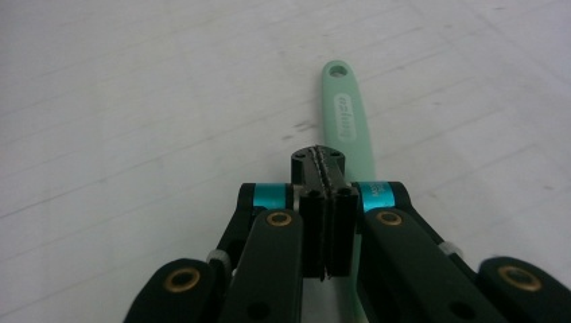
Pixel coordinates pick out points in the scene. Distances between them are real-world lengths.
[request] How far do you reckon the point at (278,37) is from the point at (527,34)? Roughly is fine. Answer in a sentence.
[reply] Going straight from the point at (278,37) to the point at (527,34) covers 5 in.
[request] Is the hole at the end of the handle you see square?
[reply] No, the hole is round.
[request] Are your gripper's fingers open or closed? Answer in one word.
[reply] Closed
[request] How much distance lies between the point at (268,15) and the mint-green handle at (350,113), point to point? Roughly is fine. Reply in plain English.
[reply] Straight-line distance, the point at (268,15) to the mint-green handle at (350,113): 3 in.
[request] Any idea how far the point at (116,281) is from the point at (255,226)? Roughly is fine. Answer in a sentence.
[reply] Measured point to point, the point at (116,281) and the point at (255,226) are 3 in apart.
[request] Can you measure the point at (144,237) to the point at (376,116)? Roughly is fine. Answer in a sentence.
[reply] Taking depth into account, the point at (144,237) and the point at (376,116) are 4 in apart.
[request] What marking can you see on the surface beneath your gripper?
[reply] The white surface has faint grey lines running across it.
